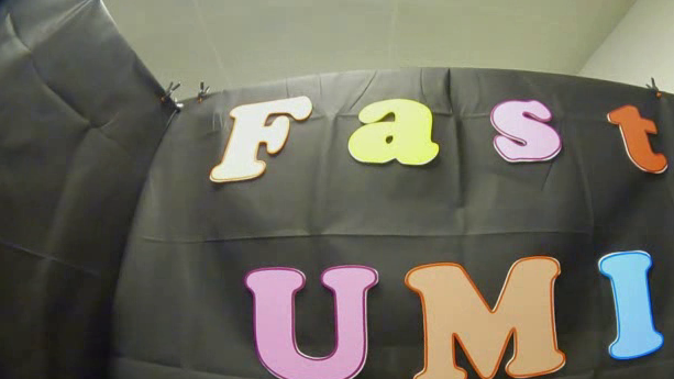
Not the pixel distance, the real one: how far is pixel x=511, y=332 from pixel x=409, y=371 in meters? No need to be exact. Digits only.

0.23

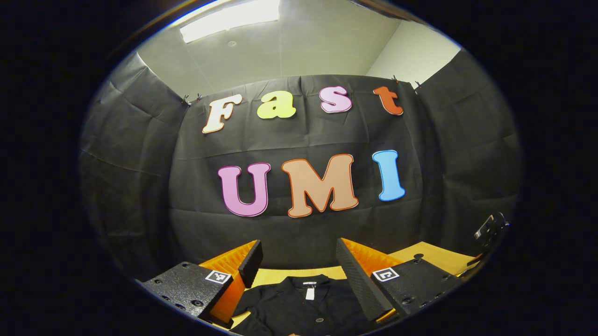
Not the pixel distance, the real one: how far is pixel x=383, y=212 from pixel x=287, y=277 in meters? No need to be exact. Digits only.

0.57

